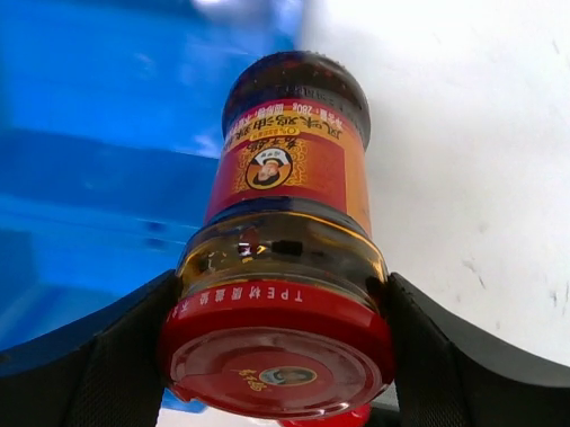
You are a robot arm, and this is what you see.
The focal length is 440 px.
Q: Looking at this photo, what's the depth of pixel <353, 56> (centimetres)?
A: 31.8 cm
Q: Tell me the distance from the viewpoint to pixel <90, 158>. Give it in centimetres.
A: 33.3 cm
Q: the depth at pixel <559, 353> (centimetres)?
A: 41.2 cm
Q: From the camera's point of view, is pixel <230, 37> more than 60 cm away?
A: no
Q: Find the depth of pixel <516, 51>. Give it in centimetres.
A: 30.4 cm
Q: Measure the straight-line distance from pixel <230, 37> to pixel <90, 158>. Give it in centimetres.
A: 13.5 cm
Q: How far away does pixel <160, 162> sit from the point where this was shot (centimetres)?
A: 33.9 cm
